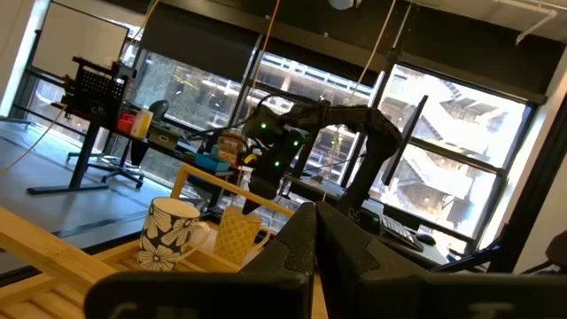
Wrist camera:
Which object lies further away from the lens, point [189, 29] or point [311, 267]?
Point [189, 29]
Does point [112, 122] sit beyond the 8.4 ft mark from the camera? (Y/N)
N
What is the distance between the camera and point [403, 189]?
10.5 ft
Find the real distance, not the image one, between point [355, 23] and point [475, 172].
6.7 ft
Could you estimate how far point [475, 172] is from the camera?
10.0 ft
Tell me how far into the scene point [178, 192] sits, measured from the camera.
1.8 ft
